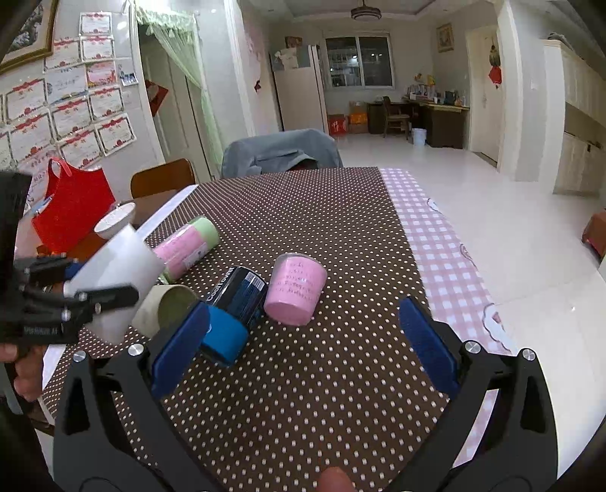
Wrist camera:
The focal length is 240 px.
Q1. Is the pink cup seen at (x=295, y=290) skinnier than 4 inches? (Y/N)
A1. Y

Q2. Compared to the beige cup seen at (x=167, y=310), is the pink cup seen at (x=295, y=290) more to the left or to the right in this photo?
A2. right

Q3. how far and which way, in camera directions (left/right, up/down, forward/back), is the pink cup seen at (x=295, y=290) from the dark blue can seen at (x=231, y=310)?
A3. 2.6 inches right; 0.8 inches up; 0.7 inches forward

